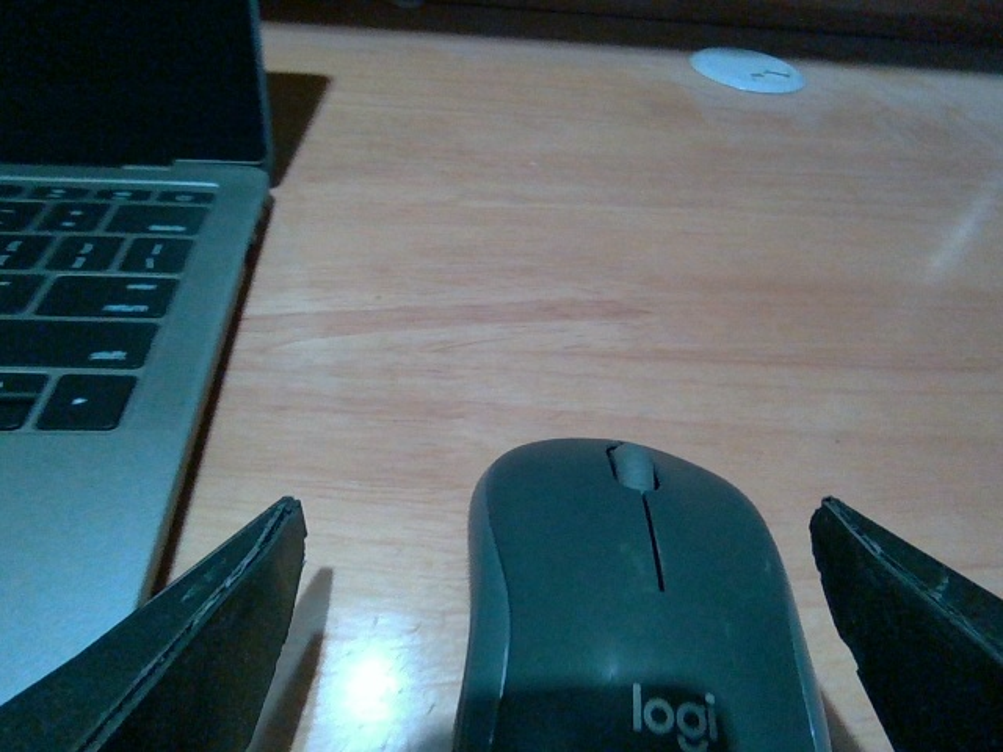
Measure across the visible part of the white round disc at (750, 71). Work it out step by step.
True size ≈ 6.8 cm
Edges: (690, 61), (803, 80)
Apparent size = √((803 − 690)² + (80 − 61)²) = 115 px
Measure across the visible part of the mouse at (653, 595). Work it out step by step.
True size ≈ 5.0 cm
Edges: (470, 595), (792, 595)
Apparent size = 792 − 470 = 322 px
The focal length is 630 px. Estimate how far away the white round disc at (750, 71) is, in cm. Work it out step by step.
Depth = focal length × true size ÷ apparent size = 630 × 6.8 ÷ 115 = 37.3 cm
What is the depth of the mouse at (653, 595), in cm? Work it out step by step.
Depth = focal length × true size ÷ apparent size = 630 × 5.0 ÷ 322 = 9.8 cm
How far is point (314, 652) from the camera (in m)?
0.117
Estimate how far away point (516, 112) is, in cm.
30.3
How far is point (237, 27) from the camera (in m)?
0.196
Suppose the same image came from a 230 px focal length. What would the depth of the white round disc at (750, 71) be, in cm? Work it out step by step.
Depth = focal length × true size ÷ apparent size = 230 × 6.8 ÷ 115 = 13.6 cm
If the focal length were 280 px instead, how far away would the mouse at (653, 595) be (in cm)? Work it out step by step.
Depth = focal length × true size ÷ apparent size = 280 × 5.0 ÷ 322 = 4.3 cm
